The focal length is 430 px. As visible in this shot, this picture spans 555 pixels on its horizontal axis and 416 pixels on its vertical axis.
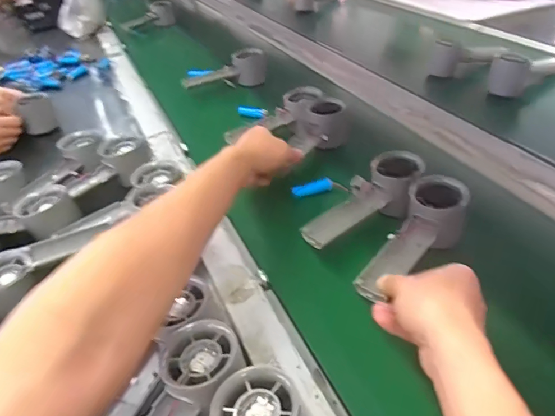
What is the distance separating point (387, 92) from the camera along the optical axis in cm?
71.2

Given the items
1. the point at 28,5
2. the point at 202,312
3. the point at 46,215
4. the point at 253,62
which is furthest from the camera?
the point at 28,5

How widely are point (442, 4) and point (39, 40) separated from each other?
42.55 inches

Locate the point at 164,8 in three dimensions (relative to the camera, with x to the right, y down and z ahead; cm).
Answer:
(-29.7, -52.9, 118.2)

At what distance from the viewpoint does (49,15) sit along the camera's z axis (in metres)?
1.26

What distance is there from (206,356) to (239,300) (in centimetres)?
10.0

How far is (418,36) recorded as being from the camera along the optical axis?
1.16 m

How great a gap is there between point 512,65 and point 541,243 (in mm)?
322

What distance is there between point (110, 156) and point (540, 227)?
0.54 meters

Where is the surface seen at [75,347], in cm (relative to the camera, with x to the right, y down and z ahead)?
(-10.2, 7.2, 23.1)

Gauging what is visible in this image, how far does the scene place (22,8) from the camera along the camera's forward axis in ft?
4.29

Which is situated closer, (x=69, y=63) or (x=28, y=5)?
(x=69, y=63)

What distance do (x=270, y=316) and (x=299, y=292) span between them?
0.173 feet

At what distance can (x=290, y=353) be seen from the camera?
374 millimetres

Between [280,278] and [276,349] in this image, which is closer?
[276,349]

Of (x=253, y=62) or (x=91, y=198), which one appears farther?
(x=253, y=62)

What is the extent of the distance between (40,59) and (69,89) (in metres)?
0.15

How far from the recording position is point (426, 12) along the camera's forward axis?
3.387ft

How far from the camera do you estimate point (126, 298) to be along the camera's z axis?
0.27 m

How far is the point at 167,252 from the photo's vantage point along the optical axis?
297 mm

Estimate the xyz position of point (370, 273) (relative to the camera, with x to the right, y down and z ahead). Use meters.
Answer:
(0.086, 0.060, 0.395)

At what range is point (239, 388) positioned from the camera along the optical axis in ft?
0.99

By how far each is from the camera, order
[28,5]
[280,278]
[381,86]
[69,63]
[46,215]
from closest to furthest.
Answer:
[280,278] → [46,215] → [381,86] → [69,63] → [28,5]
